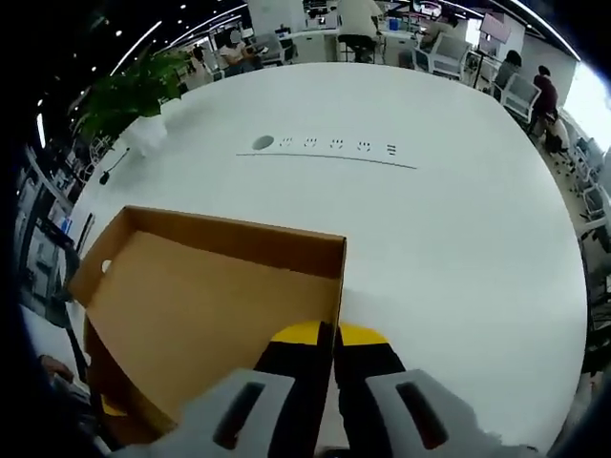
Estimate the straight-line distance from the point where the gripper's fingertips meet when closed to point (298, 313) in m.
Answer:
0.03

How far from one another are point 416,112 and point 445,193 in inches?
9.18

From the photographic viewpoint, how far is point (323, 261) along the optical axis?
0.14m

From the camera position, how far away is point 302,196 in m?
0.25

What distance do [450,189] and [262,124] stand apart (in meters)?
0.36

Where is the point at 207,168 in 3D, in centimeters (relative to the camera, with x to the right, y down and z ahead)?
(-20.4, -11.6, 30.8)

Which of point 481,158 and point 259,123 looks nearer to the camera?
point 481,158

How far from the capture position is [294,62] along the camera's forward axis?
2067 millimetres

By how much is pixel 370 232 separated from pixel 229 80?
3.007 feet

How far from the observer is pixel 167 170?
33.6cm

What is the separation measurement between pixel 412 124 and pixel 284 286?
0.36 meters

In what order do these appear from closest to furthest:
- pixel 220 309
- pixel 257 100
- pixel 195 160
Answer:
pixel 220 309 → pixel 195 160 → pixel 257 100

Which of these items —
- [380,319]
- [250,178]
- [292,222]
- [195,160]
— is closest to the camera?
[380,319]

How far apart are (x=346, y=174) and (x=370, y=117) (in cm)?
16.7

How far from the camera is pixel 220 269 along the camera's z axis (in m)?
0.16

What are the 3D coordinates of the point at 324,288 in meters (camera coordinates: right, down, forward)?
(0.003, 0.042, 0.146)

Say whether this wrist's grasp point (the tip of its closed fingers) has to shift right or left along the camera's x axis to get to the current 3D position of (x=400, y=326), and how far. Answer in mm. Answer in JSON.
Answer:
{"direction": "right", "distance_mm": 64}

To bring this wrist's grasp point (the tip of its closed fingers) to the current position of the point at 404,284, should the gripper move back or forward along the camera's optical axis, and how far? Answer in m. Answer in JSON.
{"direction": "forward", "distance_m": 0.057}

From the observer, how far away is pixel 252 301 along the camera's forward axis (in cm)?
14.4

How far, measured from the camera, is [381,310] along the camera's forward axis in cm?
17.6

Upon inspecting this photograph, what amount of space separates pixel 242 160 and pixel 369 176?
8.06 inches

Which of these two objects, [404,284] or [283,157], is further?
[283,157]

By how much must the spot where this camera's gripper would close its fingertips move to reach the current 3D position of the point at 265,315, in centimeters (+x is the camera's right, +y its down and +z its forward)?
(-5.2, 0.6, 1.0)

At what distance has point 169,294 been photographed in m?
0.15

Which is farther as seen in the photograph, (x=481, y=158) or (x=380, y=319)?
(x=481, y=158)

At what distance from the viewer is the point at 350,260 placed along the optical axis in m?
0.20

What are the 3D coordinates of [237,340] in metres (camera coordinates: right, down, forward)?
(-0.063, 0.082, 0.128)
